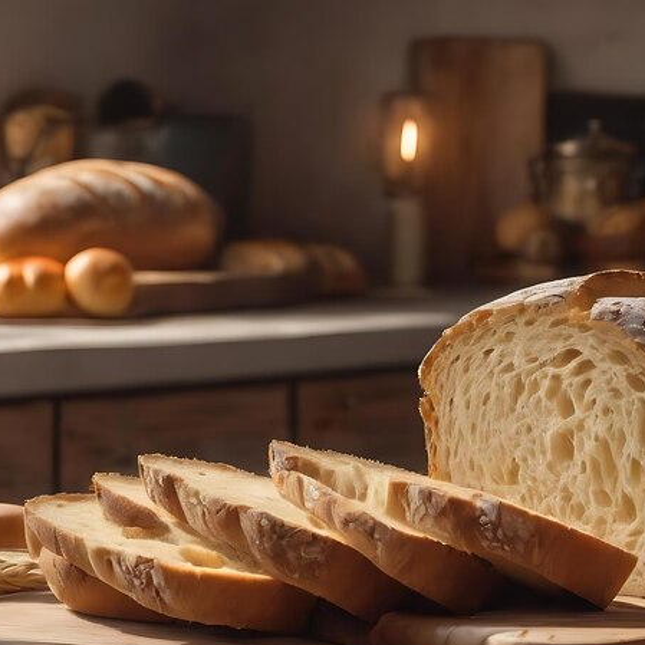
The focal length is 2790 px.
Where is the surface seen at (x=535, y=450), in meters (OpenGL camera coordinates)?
(0.17, -0.10, -2.24)

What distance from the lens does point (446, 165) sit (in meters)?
6.33

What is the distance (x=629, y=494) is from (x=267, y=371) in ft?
8.13

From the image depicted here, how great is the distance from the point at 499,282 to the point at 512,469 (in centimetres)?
397

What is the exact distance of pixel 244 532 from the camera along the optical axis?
1942 mm

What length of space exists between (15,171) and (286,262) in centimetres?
61

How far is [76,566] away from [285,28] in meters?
4.52

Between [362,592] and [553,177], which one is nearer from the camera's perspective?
[362,592]

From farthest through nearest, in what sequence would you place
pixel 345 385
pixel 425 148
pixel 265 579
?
pixel 425 148, pixel 345 385, pixel 265 579

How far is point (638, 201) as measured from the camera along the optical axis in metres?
6.10

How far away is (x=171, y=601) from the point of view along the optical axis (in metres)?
1.93

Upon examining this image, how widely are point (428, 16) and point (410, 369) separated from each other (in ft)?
5.22

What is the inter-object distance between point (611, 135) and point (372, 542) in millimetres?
4439

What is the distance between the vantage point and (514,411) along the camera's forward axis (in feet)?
7.41

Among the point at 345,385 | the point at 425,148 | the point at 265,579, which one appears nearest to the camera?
the point at 265,579

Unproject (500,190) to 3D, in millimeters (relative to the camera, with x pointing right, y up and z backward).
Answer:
(406, 301, -6373)

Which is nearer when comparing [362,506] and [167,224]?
[362,506]

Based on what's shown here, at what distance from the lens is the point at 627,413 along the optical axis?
6.96 ft

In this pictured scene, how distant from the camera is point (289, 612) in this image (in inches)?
77.4

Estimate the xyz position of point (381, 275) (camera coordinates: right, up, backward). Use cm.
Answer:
(14, 11, -646)

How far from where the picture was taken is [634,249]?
5.94 metres

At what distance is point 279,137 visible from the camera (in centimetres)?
654
